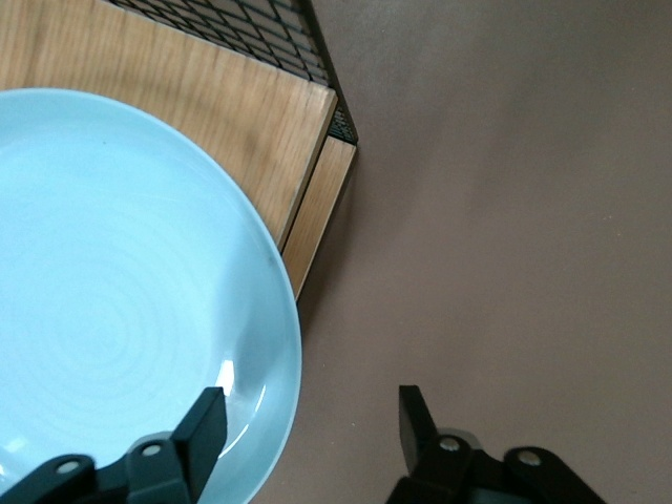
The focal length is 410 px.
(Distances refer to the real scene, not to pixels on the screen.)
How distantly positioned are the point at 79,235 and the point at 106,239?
1.1 centimetres

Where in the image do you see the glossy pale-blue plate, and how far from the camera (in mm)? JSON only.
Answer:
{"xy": [116, 295], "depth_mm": 160}

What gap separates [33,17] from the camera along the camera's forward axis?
0.151 metres

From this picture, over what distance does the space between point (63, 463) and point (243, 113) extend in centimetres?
11.9

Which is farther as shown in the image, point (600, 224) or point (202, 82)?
point (600, 224)

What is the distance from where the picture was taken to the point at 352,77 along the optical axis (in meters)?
0.300

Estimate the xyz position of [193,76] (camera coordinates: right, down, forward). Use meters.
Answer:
(-0.053, -0.065, 0.148)

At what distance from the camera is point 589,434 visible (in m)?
0.320

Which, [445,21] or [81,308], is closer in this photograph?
[81,308]

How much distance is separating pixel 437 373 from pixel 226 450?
21.1cm

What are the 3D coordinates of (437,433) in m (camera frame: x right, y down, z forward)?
(0.029, 0.053, 0.119)

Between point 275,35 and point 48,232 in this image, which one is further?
point 48,232

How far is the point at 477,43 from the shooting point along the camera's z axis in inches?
11.38

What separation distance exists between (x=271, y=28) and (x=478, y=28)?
0.750 ft

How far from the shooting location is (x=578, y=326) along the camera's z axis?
30.9cm

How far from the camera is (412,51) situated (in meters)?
0.294

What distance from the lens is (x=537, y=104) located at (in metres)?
0.291

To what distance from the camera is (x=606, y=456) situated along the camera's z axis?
12.62 inches
